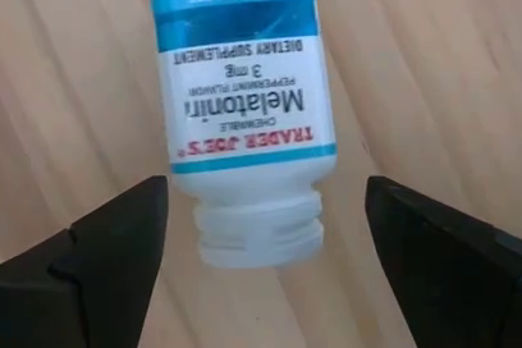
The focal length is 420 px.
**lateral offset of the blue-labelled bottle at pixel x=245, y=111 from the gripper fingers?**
left 0.3 inches

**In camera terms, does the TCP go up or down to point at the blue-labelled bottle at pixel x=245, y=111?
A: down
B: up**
B

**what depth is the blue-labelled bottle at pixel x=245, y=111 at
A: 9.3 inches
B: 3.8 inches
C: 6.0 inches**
B

